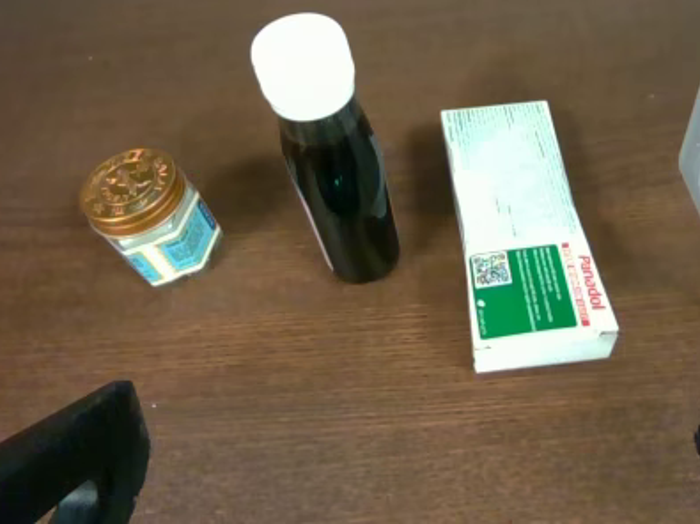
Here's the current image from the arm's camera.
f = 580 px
Query: Gripper-to-white cap at <298, 48> alignment offset, please.
Result: left: 4 cm / up: 4 cm
Query: In this image, is the small jar at <146, 211> less than 40 cm from the tips of the fingers?
Result: yes
Query: Please estimate the fingertips' distance from the white-and-green carton at <543, 319>.
Result: 11 cm
Query: would 19 cm of forward travel leave the gripper short of the white cap at <298, 48>
Result: no
